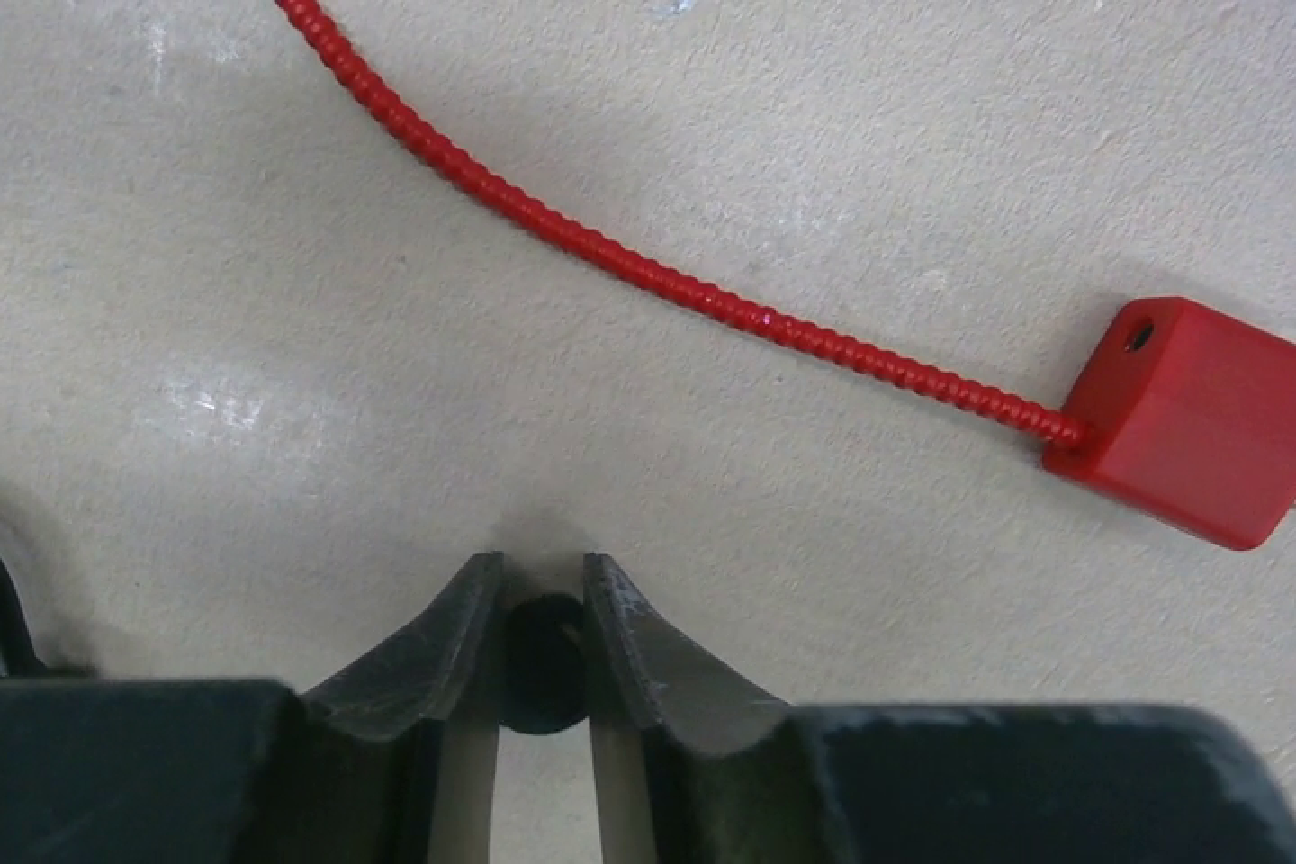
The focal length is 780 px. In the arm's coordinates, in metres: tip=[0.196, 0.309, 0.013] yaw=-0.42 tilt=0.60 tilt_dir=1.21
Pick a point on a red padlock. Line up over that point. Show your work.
Red padlock: at (1188, 387)
Spot straight below the gripper: (545, 573)
Gap right in the picture: about 0.104 m
Gap up in the picture: about 0.040 m
Picture right, in the arm's axes = (cos(yaw), sin(yaw)) = (cos(-0.42), sin(-0.42)) = (0.913, -0.408)
Picture up, in the arm's axes = (-sin(yaw), cos(yaw)) = (0.408, 0.913)
Move = gap right * picture right + gap up * picture up = 0.104 * (0.913, -0.408) + 0.040 * (0.408, 0.913) = (0.111, -0.006) m
Target = tip + move = (0.196, 0.309) + (0.111, -0.006) = (0.307, 0.303) m
Length of the move = sqrt(0.111^2 + (-0.006)^2) = 0.111 m
Already lined up (within 0.02 m)? 0.111 >= 0.02, so no
